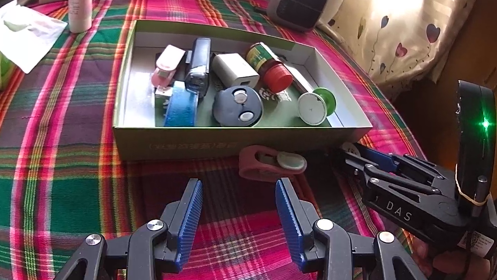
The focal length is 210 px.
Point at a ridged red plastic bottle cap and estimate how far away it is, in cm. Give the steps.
Location: (277, 77)
Edges: (269, 68), (286, 88)
Apparent size = √((286 − 269)² + (88 − 68)²) = 26 px
Real size ≈ 2.8 cm
Depth = focal length × real size ÷ apparent size = 210 × 2.8 ÷ 26 = 22.6 cm
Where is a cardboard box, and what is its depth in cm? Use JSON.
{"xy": [138, 140], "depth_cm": 11.8}
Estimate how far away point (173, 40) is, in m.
0.218
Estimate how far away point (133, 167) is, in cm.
13.1
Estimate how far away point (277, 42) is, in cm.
26.0
